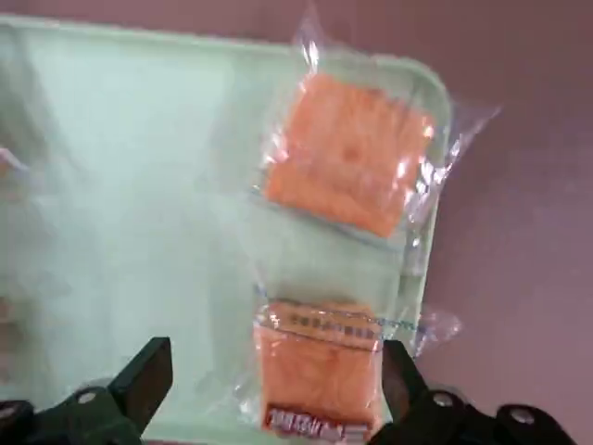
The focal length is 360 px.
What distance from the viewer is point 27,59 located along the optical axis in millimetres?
221

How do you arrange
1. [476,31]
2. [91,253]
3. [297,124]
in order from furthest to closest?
[91,253]
[476,31]
[297,124]

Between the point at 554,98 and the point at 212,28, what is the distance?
0.215m

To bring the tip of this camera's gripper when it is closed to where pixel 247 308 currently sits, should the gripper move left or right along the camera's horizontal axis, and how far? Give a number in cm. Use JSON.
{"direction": "left", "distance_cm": 2.6}

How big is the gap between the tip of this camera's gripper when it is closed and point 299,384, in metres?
0.064

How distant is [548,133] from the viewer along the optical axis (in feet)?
0.730

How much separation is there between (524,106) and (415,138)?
89mm

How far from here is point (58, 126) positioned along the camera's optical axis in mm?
227

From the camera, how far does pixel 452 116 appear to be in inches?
8.73

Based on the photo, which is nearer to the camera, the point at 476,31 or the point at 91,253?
the point at 476,31

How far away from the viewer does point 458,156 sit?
22.5 cm

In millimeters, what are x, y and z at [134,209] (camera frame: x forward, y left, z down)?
(234, 107, -12)

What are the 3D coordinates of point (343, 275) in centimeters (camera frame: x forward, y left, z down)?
(23.8, -3.0, 3.2)

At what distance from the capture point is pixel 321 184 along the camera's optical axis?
19.5cm

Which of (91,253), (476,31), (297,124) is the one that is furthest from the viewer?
(91,253)

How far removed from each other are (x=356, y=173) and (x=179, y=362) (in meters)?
0.177

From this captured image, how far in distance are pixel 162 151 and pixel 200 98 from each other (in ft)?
0.135

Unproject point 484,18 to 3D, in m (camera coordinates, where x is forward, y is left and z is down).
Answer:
(0.214, -0.112, -0.126)

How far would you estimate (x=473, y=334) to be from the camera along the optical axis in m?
0.242

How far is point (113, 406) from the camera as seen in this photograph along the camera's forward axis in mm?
93

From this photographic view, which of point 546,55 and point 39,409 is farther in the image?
point 39,409

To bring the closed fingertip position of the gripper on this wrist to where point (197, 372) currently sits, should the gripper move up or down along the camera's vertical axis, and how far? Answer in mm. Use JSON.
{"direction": "down", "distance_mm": 50}

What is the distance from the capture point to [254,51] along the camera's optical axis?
0.707ft

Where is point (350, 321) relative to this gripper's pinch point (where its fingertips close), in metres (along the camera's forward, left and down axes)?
(0.048, -0.038, 0.003)

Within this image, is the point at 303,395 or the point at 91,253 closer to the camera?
the point at 303,395

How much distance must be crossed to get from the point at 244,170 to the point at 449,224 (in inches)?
5.39

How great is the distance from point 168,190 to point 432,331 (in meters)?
0.199
